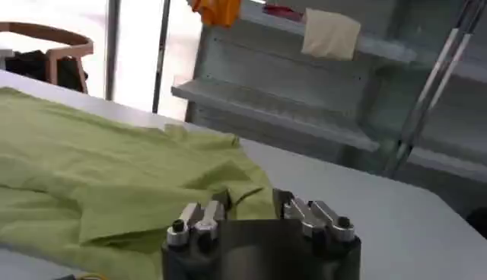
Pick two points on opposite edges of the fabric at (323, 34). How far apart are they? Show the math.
Physical size ≈ 18.9 cm
Opposite edges: (305, 31), (356, 40)
Size in pixels = √((356 - 305)² + (40 - 31)²) = 52 px
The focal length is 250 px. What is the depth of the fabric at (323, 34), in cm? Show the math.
Depth = focal length × physical size / size in pixels = 250 × 18.9 / 52 = 90.9 cm
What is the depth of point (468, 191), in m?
1.342
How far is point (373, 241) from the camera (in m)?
0.322
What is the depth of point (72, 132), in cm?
38.9
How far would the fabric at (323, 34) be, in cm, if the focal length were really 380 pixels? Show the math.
Depth = focal length × physical size / size in pixels = 380 × 18.9 / 52 = 138.1 cm
